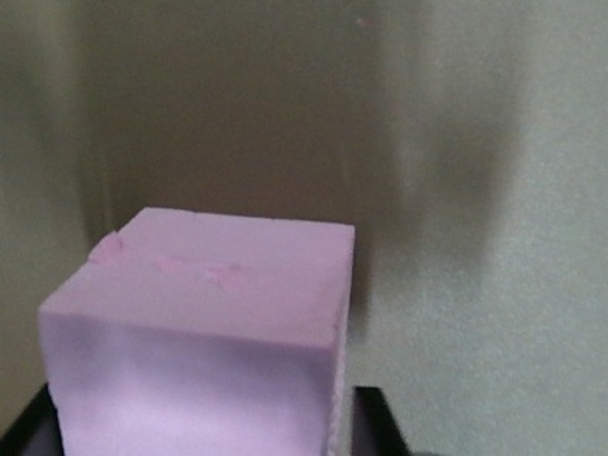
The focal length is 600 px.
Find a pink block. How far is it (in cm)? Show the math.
Pixel: (193, 340)
Opposite edges: (49, 372), (340, 397)
Size in the image = sqrt((340 - 49)^2 + (397 - 372)^2) = 292 px
Physical size ≈ 6.0 cm
Depth = focal length * physical size / size in the image = 600 * 6.0 / 292 = 12.3 cm
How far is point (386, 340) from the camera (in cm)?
17.5
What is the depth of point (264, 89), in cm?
15.8
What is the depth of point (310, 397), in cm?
11.2
